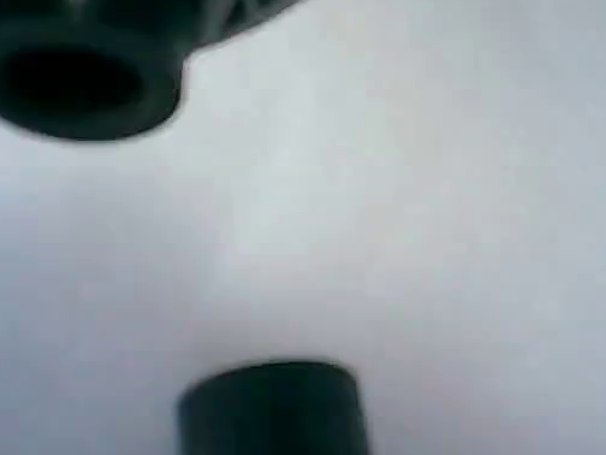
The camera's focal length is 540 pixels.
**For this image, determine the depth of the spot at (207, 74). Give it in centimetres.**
15.5 cm

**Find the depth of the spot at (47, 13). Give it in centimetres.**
6.0 cm

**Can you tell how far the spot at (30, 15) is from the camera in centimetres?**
6.0 cm

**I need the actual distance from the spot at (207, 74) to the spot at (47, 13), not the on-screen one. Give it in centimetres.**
9.7 cm

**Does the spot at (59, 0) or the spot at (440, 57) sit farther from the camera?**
the spot at (440, 57)

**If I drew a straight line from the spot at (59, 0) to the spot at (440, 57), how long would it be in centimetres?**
11.0 cm

